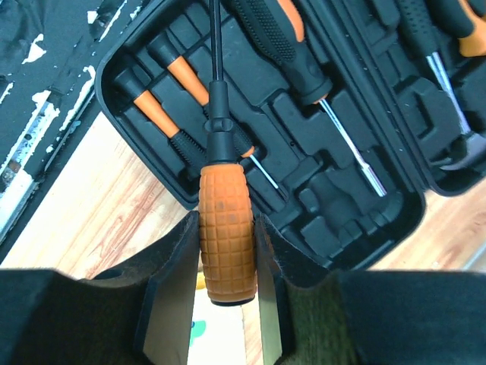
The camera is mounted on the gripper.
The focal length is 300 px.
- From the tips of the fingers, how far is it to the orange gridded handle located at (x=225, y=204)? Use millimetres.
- 18 mm away.
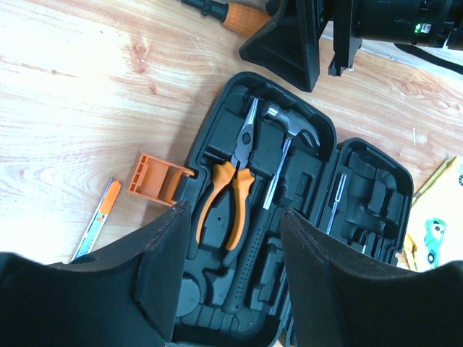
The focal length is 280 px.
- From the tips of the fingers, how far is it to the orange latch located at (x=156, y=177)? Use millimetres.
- 122 mm away.
